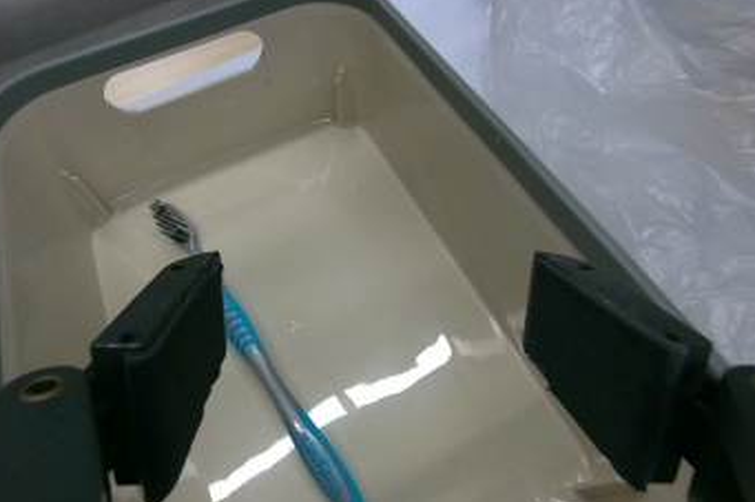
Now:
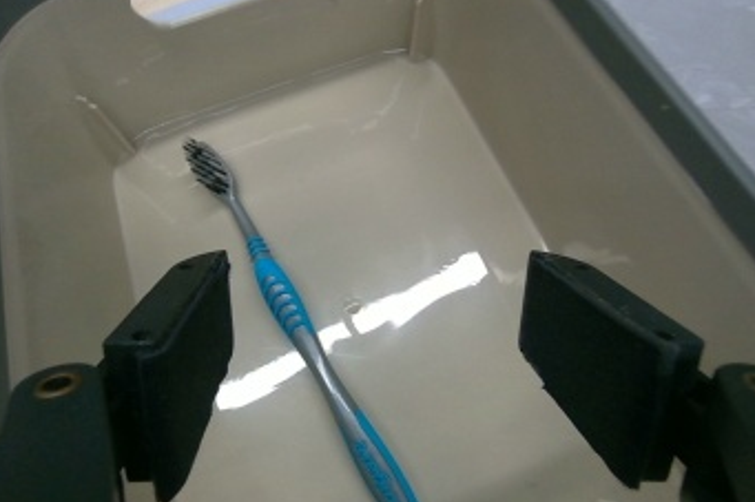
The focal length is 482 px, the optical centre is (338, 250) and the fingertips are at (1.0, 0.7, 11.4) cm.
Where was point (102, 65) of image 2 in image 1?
[82, 145]
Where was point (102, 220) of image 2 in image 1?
[81, 272]
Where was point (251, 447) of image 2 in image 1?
[214, 458]
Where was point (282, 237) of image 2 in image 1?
[236, 276]
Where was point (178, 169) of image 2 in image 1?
[146, 226]
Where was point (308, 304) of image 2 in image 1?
[258, 327]
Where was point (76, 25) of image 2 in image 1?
[60, 115]
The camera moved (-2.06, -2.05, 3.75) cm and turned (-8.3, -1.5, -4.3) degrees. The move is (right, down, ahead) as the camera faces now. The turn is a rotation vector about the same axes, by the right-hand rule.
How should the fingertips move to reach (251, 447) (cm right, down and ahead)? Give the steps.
In image 1: (214, 458)
Lens distortion: small
Corrected for the turn = (214, 458) rotated by (8.3, 1.5, 4.3) degrees = (221, 370)
Parallax in y = 370 - 447 = -77 px
Pixels from centre = 370 - 250 = 120 px
Depth = (focal length * move down - pixels from centre * move ahead) / parallax = (482 * (-2.05) - 120 * 3.75) / (-77) = (-988.1 - 450) / (-77) = -1438.1 / (-77) = 18.7 cm
Right of the camera = (x - centre x) * depth / focal length = (251 - 338) * 18.7 / 482 = -3.4 cm
Down from the camera = (y - centre y) * depth / focal length = (447 - 250) * 18.7 / 482 = 7.6 cm
From the fingertips = (right, down, depth) - fingertips = (-3.4, 7.6, 18.7) - (1.0, 0.7, 11.4) = (-4.4, 6.9, 7.3) cm
Would the fingertips close on that exact spot? no
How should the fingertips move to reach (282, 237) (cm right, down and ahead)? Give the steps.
In image 1: (236, 276)
Lens distortion: small
Corrected for the turn = (236, 276) rotated by (8.3, 1.5, 4.3) degrees = (250, 199)
Parallax in y = 199 - 237 = -38 px
Pixels from centre = 199 - 250 = -51 px
Depth = (focal length * move down - pixels from centre * move ahead) / parallax = (482 * (-2.05) - (-51) * 3.75) / (-38) = (-988.1 - (-191.25)) / (-38) = -796.85 / (-38) = 21.0 cm
Right of the camera = (x - centre x) * depth / focal length = (282 - 338) * 21.0 / 482 = -2.4 cm
Down from the camera = (y - centre y) * depth / focal length = (237 - 250) * 21.0 / 482 = -0.6 cm
From the fingertips = (right, down, depth) - fingertips = (-2.4, -0.6, 21.0) - (1.0, 0.7, 11.4) = (-3.4, -1.3, 9.6) cm
Would the fingertips close on that exact spot? no
